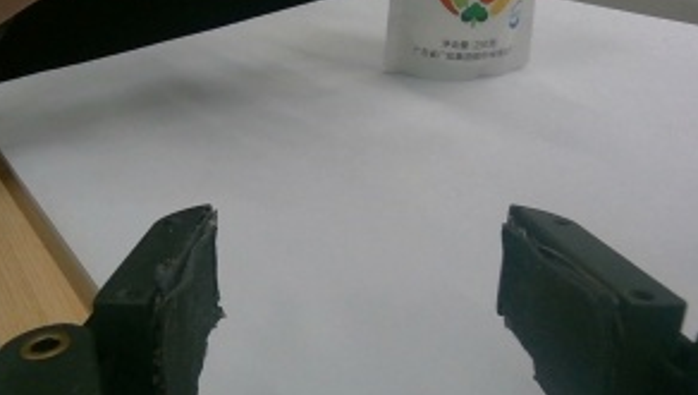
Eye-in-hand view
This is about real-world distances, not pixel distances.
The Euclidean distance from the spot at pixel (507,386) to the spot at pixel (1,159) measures 30.7 cm.
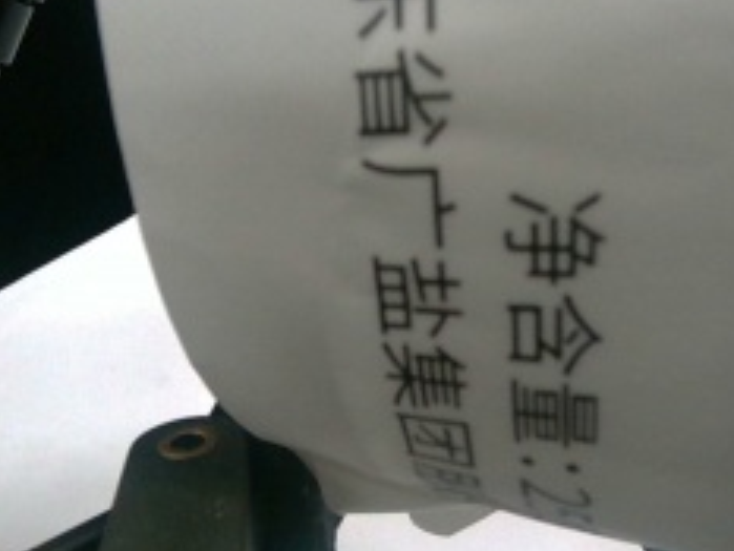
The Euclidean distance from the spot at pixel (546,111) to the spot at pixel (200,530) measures 4.8 cm.
